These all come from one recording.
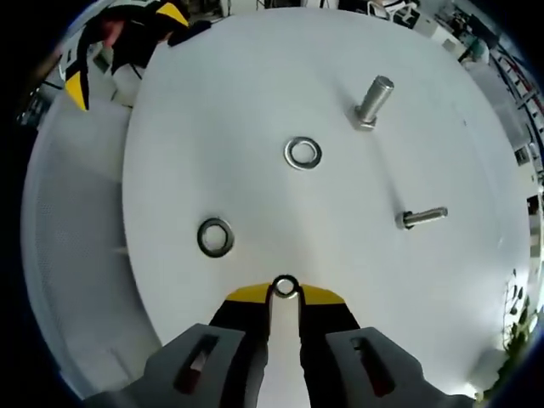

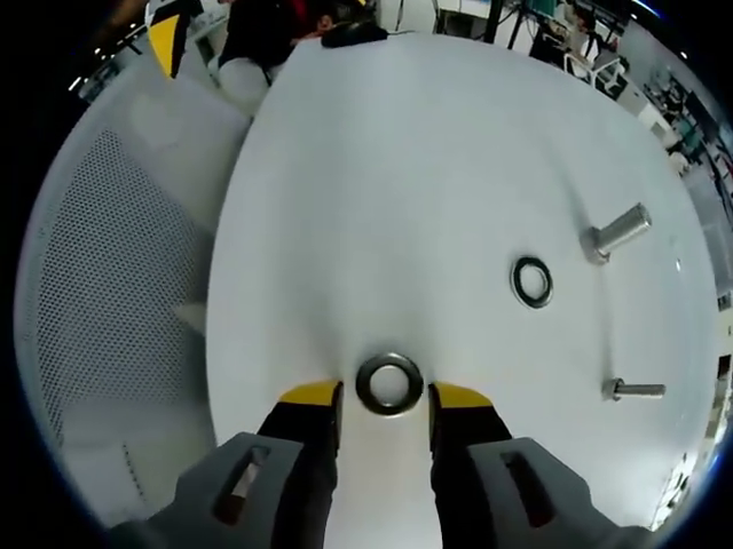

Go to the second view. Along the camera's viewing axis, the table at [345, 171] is 161 mm out.
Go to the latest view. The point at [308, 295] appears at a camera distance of 136 mm.
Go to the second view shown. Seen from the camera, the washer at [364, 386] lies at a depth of 120 mm.
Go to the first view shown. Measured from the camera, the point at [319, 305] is 81 mm away.
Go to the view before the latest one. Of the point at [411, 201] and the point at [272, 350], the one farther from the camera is the point at [411, 201].
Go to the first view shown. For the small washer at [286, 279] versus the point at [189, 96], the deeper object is the point at [189, 96].
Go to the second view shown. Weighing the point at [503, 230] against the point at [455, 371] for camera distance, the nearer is the point at [455, 371].
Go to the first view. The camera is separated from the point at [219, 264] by 145 mm.
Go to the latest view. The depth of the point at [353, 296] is 135 mm.
